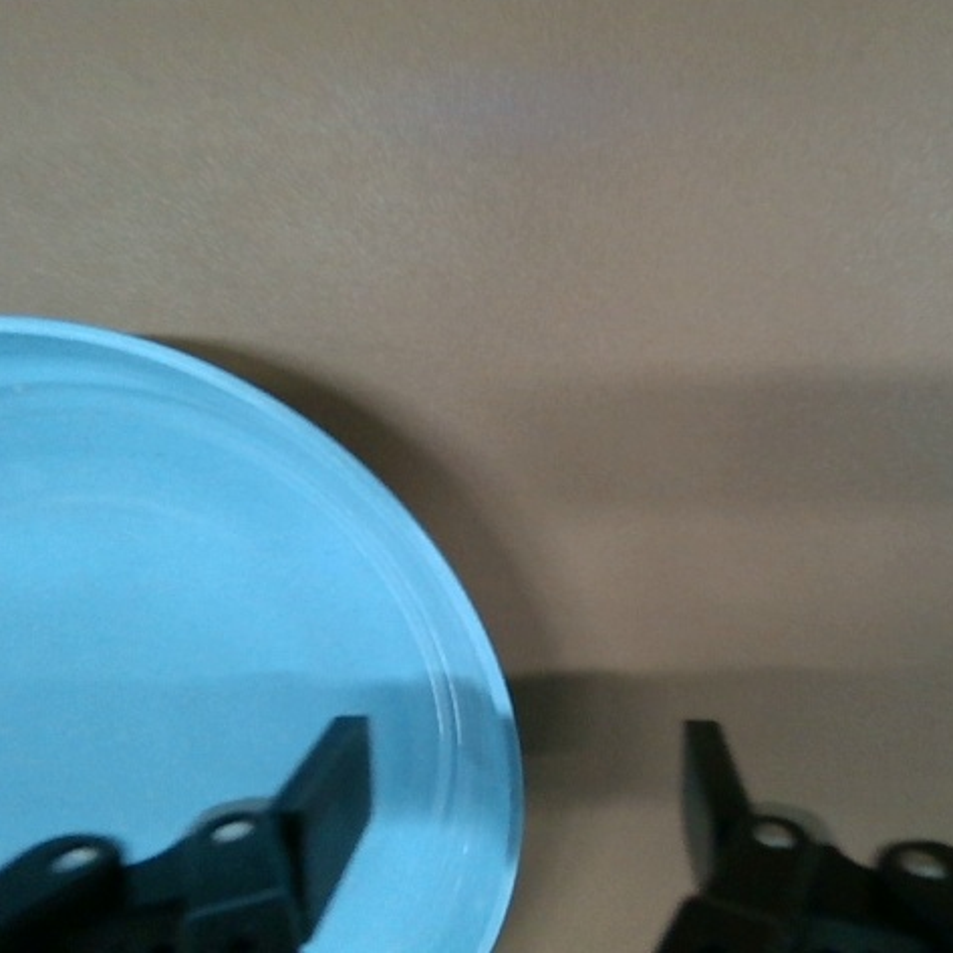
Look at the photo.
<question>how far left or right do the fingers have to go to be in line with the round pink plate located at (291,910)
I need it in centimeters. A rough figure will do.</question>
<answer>I don't see a round pink plate.</answer>
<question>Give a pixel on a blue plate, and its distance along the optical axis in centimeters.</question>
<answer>(156,631), 18 cm</answer>
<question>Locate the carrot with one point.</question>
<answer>I can't find the carrot in this picture.</answer>
